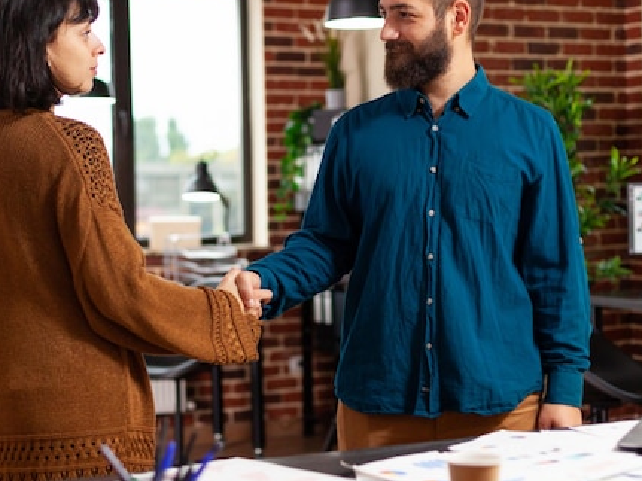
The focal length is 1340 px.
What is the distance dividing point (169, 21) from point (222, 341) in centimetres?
493

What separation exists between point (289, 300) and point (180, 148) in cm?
445

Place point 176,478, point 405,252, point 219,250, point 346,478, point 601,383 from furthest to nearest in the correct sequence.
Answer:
point 219,250, point 601,383, point 405,252, point 346,478, point 176,478

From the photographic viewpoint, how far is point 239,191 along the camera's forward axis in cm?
739

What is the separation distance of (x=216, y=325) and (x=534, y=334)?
0.68 metres

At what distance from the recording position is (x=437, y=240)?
2.70 metres

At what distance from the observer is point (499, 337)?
268 cm

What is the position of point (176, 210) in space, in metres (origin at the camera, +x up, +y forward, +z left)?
(0.16, 7.23, 0.78)

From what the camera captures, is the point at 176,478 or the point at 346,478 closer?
the point at 176,478

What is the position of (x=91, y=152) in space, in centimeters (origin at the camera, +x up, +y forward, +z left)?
(15, 232, 40)

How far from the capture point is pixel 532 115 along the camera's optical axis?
280 centimetres

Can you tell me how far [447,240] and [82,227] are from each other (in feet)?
2.59

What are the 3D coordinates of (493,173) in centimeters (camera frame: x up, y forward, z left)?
(14, 272, -35)

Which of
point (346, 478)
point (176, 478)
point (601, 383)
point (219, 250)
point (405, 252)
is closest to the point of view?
point (176, 478)

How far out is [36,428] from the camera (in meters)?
2.30

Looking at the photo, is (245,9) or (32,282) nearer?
(32,282)

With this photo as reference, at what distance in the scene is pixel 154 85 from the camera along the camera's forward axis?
7.16 metres

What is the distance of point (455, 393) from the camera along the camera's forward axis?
264cm

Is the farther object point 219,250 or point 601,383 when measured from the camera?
point 219,250

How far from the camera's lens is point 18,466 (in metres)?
2.32

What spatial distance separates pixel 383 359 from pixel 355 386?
83 millimetres

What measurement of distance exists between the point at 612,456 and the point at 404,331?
67 cm

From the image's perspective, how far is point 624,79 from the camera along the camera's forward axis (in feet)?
21.7
